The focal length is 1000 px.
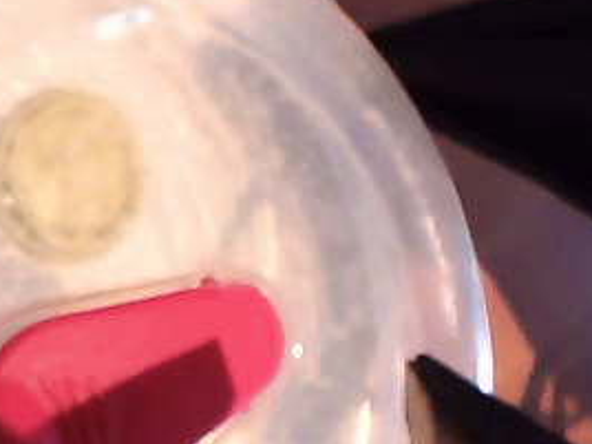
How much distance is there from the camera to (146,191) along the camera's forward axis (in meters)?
0.207

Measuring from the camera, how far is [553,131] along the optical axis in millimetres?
196

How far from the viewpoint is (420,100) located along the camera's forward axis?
0.198m

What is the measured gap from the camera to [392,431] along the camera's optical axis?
225 mm

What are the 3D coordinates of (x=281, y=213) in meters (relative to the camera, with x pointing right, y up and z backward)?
(-0.003, 0.002, -0.217)

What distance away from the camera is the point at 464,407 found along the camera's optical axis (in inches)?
4.69

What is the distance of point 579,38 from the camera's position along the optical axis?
19.3 centimetres

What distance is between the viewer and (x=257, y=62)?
0.216 meters

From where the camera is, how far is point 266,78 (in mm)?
217

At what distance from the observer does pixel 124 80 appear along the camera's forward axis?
0.204m

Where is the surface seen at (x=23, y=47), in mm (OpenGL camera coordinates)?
(-53, 34, -190)

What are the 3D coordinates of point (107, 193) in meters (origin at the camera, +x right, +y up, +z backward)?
(-0.038, 0.006, -0.201)

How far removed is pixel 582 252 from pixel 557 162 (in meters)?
0.136
